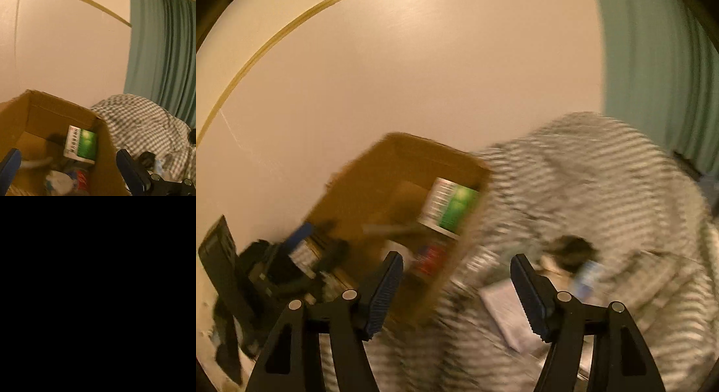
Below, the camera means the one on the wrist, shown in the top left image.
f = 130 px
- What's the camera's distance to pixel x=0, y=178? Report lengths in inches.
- ~2.1 in.
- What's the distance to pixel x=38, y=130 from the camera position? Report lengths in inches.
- ~13.5 in.
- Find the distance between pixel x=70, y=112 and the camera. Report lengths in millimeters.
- ~343 mm.
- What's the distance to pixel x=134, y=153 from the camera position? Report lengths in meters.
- ~0.418 m.
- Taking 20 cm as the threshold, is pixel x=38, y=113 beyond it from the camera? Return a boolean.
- True
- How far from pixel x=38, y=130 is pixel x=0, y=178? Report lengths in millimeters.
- ~312 mm.
